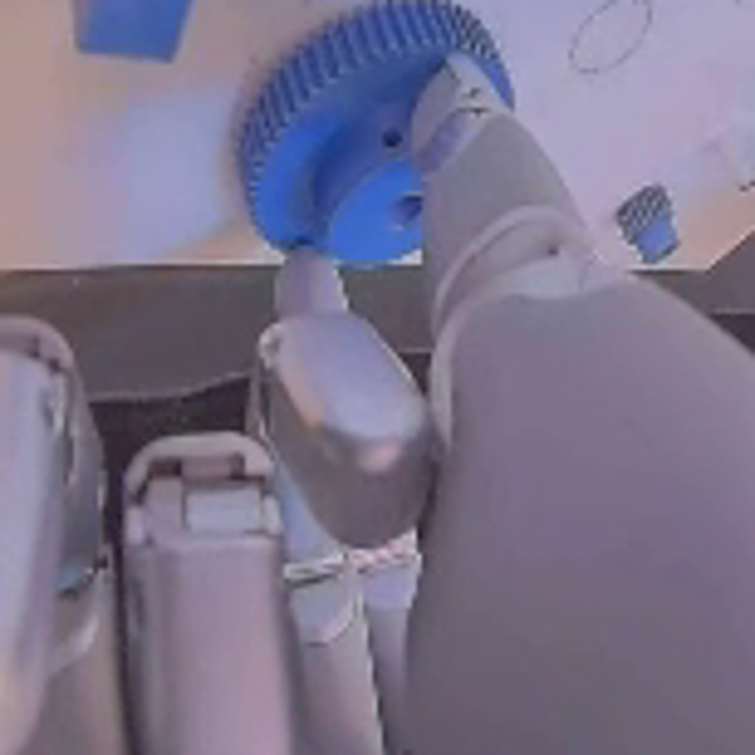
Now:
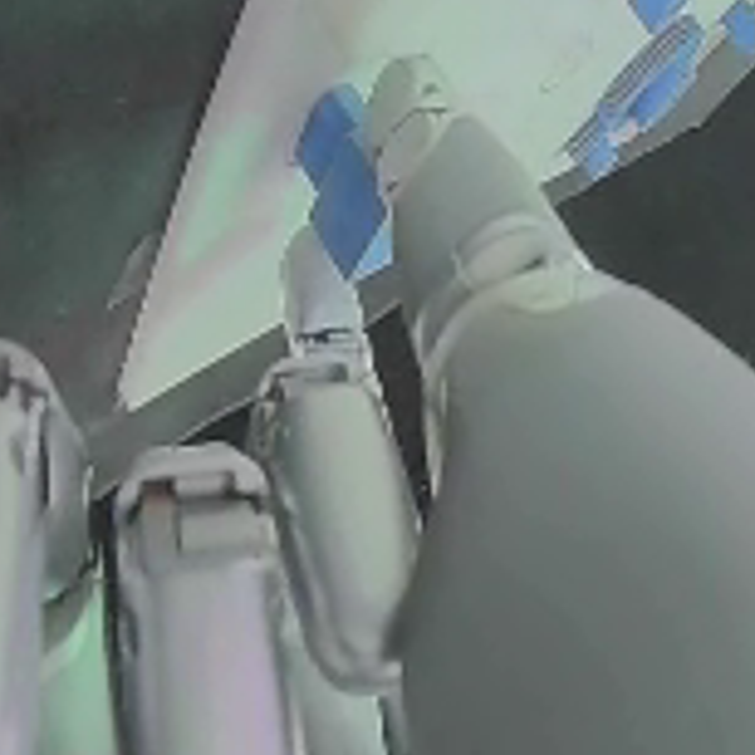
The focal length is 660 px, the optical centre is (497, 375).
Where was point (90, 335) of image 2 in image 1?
out of view
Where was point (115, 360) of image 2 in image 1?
out of view
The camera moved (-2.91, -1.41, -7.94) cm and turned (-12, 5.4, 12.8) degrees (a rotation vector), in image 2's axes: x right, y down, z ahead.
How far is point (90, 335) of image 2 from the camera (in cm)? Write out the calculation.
Same point in image 1: out of view, so can't triangulate
Estimated depth ~ 13.2 cm
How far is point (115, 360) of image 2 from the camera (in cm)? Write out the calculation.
Same point in image 1: out of view, so can't triangulate
Estimated depth ~ 15.0 cm
